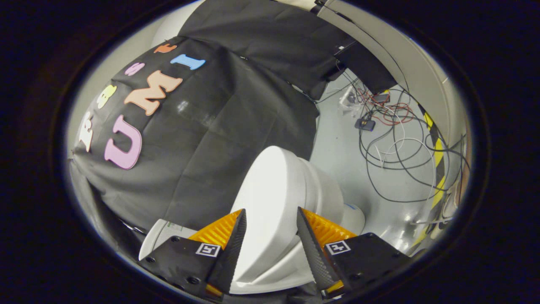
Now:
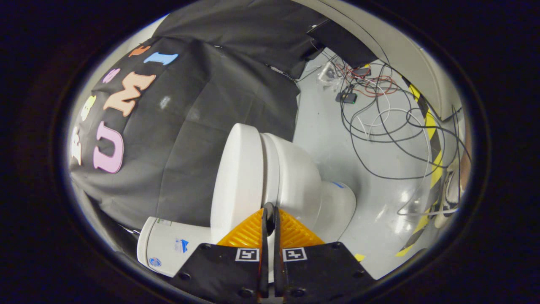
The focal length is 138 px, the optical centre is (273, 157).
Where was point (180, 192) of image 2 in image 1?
[193, 200]
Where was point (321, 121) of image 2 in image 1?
[339, 145]
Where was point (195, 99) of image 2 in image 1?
[220, 111]
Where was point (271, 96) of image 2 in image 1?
[292, 116]
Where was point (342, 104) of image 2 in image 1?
[361, 131]
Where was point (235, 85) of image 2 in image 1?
[260, 102]
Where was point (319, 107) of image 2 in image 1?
[338, 131]
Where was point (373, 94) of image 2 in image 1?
[390, 123]
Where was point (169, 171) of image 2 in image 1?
[185, 178]
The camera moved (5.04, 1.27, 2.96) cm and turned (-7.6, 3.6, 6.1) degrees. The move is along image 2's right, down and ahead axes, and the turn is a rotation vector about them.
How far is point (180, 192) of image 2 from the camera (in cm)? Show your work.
In image 1: (193, 200)
Lens distortion: too large to triangulate
Estimated depth: about 55.5 cm
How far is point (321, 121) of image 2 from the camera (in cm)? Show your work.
In image 1: (339, 145)
Lens distortion: too large to triangulate
Estimated depth: about 65.8 cm
